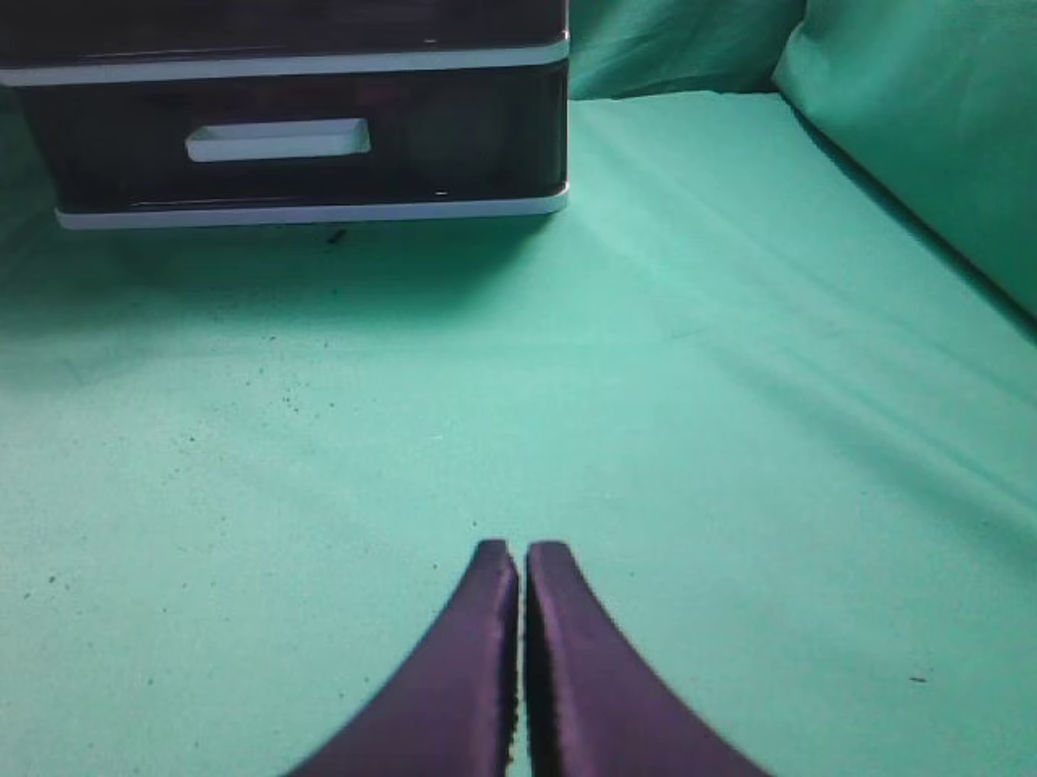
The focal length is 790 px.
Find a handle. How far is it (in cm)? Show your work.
Location: (332, 136)
Edge pixels: (187, 145), (368, 136)
Span in pixels = √((368 - 187)² + (145 - 136)²) = 181 px
Physical span ≈ 10.0 cm
Distance = focal length · physical span / span in pixels = 790 · 10.0 / 181 = 43.6 cm
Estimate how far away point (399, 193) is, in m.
0.49
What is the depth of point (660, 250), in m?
0.45
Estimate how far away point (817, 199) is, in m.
0.49
